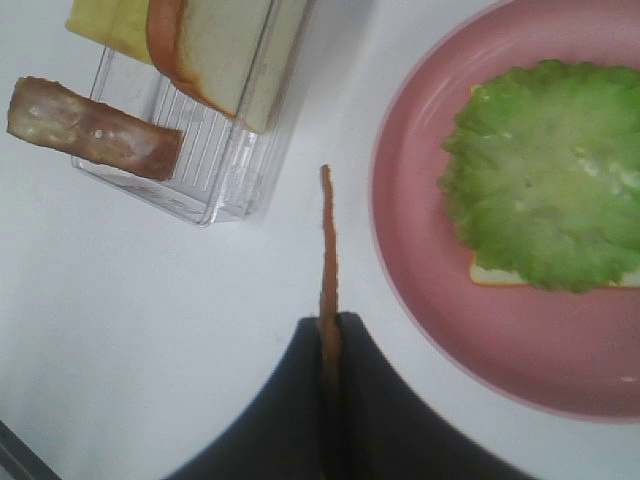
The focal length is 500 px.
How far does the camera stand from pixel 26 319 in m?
0.449

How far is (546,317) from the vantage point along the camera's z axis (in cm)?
26.3

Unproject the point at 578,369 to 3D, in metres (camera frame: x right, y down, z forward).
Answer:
(0.129, 0.073, 0.252)

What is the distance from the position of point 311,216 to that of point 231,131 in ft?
0.249

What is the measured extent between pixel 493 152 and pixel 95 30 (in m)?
0.279

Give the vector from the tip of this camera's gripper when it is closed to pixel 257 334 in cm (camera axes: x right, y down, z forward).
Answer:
(-4.4, 4.6, 22.5)

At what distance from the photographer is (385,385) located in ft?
0.280

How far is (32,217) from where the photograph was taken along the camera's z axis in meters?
0.456

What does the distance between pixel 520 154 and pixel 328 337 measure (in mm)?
187

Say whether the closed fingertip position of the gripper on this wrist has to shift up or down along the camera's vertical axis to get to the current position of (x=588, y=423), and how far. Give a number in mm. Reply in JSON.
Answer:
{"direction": "down", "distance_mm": 70}

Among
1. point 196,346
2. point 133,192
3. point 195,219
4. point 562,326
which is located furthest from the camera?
point 196,346

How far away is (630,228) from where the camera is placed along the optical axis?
0.230m

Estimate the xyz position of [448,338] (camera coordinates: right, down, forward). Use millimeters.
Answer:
(69, 62, 269)

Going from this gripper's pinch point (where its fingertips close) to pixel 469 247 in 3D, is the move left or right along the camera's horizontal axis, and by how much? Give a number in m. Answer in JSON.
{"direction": "right", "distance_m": 0.078}

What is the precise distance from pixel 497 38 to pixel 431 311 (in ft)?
0.507

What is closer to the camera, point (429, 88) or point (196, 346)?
point (429, 88)

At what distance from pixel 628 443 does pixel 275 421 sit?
0.246 m

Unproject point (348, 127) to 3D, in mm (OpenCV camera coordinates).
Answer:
(18, -62, 327)

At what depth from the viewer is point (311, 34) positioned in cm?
34.5

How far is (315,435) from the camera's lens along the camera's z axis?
0.237 feet

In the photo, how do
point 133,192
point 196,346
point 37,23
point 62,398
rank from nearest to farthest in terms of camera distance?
point 133,192 < point 196,346 < point 62,398 < point 37,23

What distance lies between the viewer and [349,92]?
1.079 ft

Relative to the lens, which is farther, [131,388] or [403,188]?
[131,388]

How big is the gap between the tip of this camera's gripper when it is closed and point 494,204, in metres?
0.168

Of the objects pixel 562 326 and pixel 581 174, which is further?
pixel 562 326

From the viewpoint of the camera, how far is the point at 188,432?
1.197 ft

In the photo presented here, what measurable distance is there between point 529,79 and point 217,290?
0.796 ft
